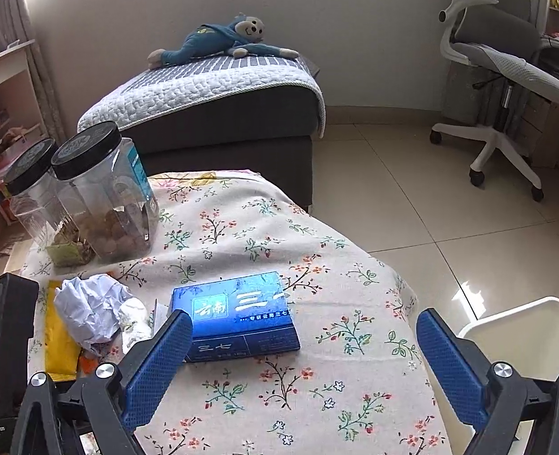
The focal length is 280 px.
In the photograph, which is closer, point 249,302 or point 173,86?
point 249,302

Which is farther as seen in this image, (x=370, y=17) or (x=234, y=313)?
(x=370, y=17)

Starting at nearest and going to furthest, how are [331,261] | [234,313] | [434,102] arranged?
[234,313] → [331,261] → [434,102]

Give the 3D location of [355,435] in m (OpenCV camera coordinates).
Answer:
(0.056, 0.164, 0.168)

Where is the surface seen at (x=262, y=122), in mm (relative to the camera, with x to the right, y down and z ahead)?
(-37, -207, 520)

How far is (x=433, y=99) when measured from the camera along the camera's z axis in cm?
109.5

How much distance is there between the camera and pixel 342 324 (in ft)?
0.80

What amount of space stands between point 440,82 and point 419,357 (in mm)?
1320

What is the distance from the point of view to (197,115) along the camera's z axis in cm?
49.2

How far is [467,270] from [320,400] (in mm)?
573

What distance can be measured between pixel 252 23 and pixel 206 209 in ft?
2.13

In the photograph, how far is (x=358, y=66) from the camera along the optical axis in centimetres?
100.1

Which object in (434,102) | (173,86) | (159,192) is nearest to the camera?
(159,192)

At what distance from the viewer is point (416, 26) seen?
847 mm

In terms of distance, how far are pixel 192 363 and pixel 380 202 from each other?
2.259 ft

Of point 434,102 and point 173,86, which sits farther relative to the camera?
point 434,102

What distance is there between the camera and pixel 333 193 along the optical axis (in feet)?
2.65

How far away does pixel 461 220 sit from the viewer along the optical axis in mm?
694

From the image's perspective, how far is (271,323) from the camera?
0.21m

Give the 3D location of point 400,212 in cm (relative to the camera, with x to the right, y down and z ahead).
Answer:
(34.2, -4.6, 73.3)

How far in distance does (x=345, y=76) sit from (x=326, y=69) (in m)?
0.09

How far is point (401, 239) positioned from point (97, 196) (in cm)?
65.5

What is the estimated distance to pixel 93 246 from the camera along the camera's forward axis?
0.30 m
